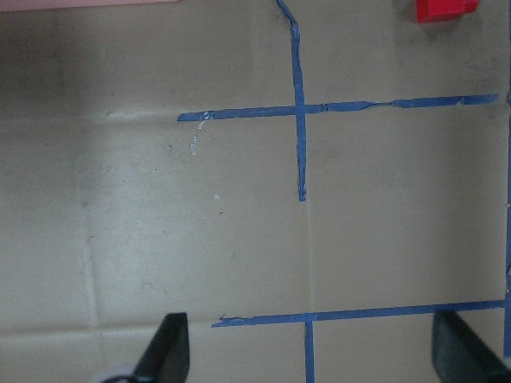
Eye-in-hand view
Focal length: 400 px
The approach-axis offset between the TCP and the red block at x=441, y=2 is 26 centimetres.
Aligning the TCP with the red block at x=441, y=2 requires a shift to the right.
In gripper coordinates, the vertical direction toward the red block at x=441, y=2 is up.
